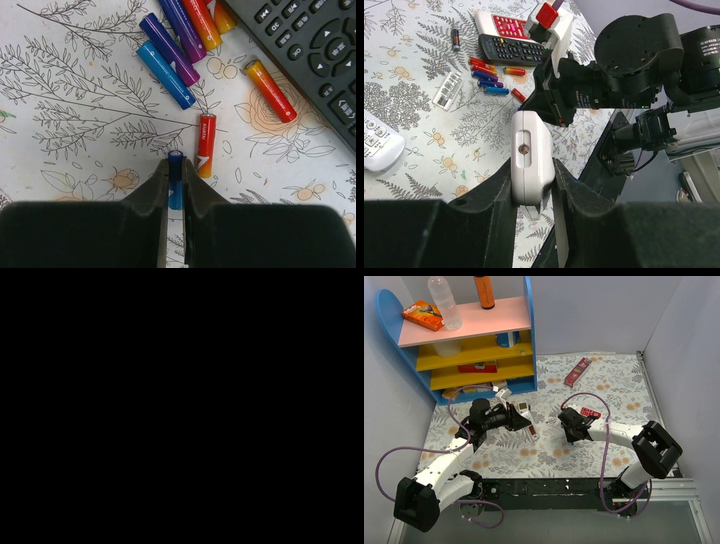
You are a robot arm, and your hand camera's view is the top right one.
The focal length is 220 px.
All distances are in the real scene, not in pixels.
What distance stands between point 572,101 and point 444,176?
0.631 ft

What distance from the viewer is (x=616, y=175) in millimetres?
526

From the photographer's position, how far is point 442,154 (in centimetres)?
28.4

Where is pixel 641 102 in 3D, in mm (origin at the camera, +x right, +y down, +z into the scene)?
(123, -39, 256)

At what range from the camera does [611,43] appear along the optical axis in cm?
19.7

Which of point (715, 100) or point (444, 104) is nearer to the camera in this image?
point (715, 100)

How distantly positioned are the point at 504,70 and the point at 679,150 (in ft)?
2.229

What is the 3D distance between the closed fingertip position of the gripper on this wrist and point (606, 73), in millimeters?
112

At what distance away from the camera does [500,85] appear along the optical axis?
1.187 feet

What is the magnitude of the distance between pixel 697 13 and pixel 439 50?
628 mm

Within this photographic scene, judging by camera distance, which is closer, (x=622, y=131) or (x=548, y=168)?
(x=548, y=168)

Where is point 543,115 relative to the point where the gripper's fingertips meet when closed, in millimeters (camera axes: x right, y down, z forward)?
(10, -51, 205)

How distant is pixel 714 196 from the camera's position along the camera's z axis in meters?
0.781

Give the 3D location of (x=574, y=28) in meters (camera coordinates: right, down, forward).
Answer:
(0.102, -0.292, 0.589)

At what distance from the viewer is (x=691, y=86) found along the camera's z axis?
229 mm

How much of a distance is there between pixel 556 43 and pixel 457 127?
0.568 ft

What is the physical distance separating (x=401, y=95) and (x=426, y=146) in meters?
0.071

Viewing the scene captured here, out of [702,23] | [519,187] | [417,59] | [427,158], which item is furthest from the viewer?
[702,23]

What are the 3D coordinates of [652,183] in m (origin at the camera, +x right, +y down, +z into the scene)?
(0.344, 0.142, 0.646)

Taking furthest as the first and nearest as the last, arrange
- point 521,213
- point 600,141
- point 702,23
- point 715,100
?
point 702,23 → point 600,141 → point 521,213 → point 715,100

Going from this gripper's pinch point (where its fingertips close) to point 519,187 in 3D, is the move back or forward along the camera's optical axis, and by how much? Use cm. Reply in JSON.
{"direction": "back", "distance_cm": 5.0}

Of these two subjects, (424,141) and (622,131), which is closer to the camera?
(424,141)

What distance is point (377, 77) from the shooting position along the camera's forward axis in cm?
25.8

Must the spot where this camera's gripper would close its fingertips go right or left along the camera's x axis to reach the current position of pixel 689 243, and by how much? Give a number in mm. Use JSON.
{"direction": "right", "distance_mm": 22}

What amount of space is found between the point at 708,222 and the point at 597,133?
50.7 cm

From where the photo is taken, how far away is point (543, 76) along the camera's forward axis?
27.0 cm

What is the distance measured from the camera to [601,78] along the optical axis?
265 mm
